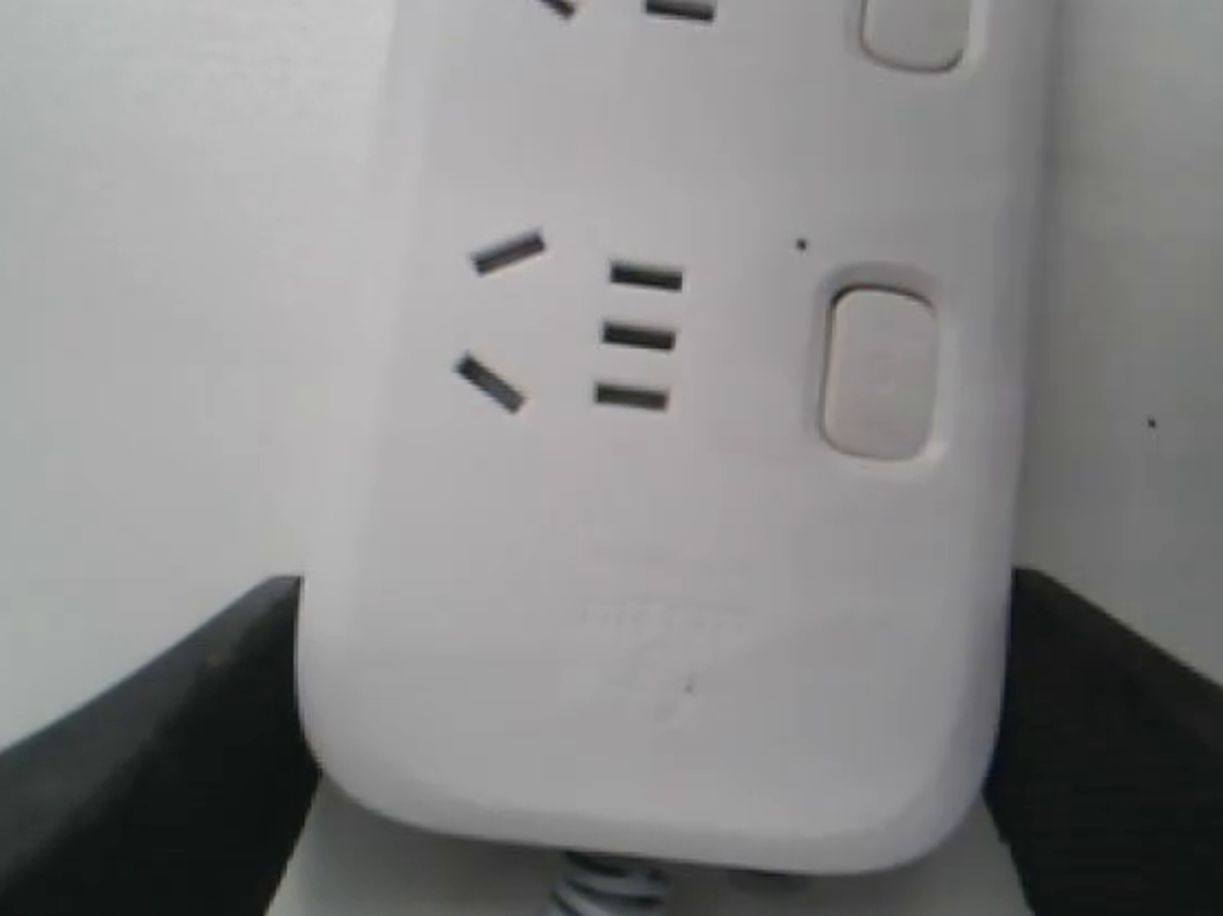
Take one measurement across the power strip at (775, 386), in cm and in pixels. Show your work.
Actual span ≈ 6.4 cm
Edges: (371, 353), (1020, 406)
Apparent span = √((1020 - 371)² + (406 - 353)²) = 651 px
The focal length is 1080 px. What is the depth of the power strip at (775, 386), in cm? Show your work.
Distance = focal length · actual span / apparent span = 1080 · 6.4 / 651 = 10.6 cm
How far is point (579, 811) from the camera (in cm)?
9.8
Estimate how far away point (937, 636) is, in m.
0.102
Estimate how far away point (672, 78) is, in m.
0.108
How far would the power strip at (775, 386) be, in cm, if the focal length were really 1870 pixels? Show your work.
Distance = focal length · actual span / apparent span = 1870 · 6.4 / 651 = 18.4 cm
